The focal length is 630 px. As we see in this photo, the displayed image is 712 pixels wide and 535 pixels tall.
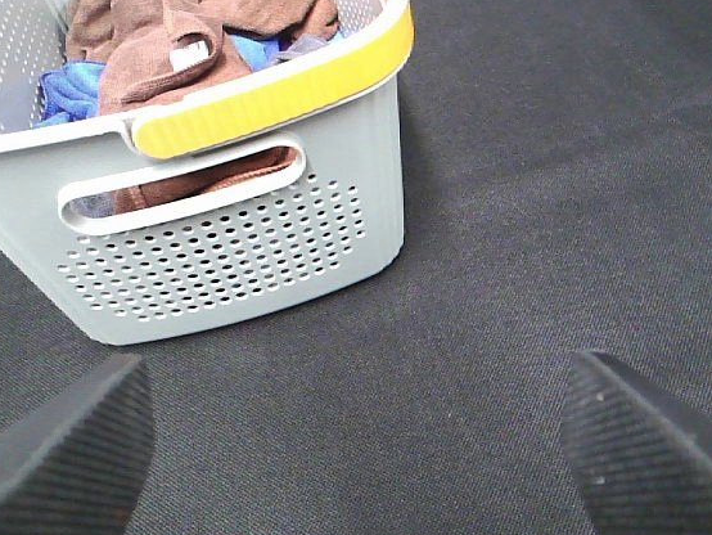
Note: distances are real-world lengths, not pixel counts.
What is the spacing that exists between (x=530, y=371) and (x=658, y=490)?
0.301 m

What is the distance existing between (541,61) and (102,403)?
537 mm

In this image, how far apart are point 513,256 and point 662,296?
0.094m

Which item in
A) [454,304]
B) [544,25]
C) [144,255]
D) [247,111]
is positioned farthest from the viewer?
[544,25]

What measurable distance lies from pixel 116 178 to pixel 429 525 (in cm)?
23.6

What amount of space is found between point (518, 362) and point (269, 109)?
21.6 centimetres

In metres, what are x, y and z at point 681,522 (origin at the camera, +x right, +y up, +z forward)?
(0.042, -0.033, 0.085)

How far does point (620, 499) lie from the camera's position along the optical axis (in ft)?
0.337

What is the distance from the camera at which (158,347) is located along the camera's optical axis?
1.397ft

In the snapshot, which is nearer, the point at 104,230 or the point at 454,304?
the point at 104,230

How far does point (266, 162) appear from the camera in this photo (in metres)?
0.328

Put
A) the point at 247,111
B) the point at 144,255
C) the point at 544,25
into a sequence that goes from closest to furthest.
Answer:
the point at 247,111
the point at 144,255
the point at 544,25

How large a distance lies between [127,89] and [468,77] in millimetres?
285

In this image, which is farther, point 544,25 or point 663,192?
point 544,25

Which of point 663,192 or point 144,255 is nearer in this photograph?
point 144,255

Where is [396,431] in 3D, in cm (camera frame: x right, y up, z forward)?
(2.3, -9.4, 37.3)

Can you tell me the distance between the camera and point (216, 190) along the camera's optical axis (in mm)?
325

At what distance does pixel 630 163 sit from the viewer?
46.9 centimetres

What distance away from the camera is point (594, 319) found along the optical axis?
0.400 meters

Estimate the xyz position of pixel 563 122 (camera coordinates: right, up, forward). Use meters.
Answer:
(0.166, 0.116, 0.505)

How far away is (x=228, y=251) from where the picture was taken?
365 millimetres

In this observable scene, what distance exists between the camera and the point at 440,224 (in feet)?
1.504

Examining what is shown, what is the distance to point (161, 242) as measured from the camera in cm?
34.5
